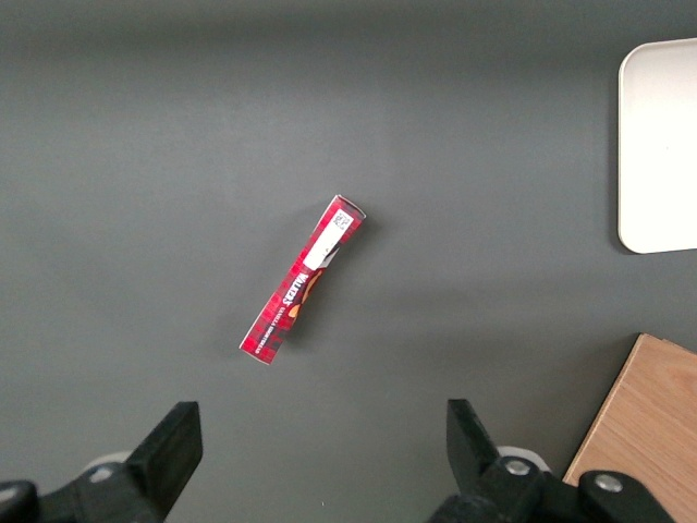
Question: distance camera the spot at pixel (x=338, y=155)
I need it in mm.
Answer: Roughly 547 millimeters.

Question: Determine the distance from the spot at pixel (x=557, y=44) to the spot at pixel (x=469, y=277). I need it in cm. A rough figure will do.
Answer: 31 centimeters

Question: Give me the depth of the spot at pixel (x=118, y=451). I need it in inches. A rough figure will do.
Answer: 25 inches.

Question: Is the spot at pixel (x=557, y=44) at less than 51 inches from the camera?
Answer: Yes

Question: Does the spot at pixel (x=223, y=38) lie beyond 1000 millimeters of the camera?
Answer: No

